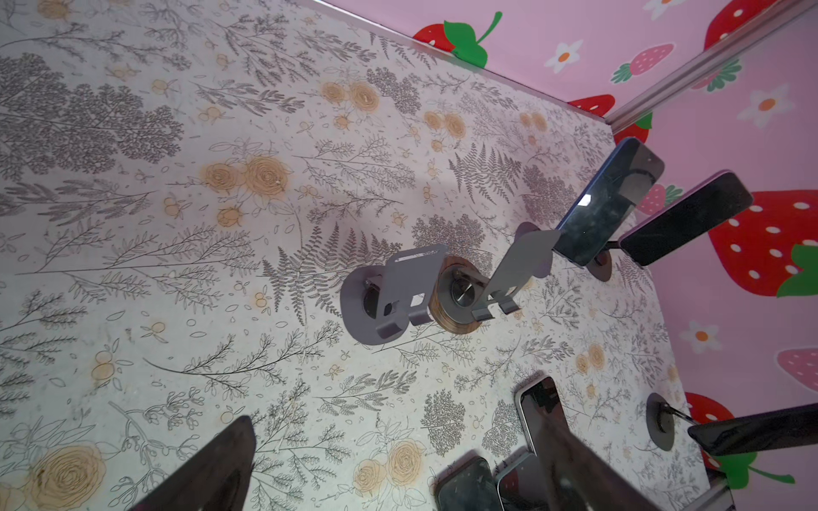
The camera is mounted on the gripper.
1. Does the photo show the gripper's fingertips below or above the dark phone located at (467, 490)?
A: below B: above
B
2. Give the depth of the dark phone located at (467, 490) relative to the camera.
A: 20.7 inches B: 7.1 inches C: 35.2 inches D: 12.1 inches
D
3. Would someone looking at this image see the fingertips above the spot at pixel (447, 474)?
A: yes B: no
A
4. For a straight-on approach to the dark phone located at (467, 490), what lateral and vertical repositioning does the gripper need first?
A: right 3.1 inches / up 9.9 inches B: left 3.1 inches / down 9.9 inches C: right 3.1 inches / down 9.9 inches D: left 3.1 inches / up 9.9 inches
C
